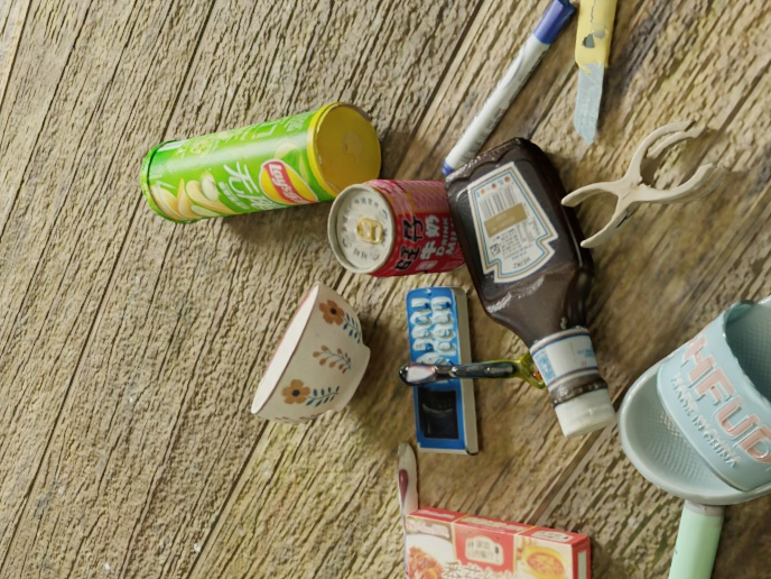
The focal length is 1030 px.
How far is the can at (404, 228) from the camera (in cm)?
71.7
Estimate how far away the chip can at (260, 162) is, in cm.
81.9
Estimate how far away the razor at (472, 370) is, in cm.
71.6
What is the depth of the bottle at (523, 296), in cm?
67.4
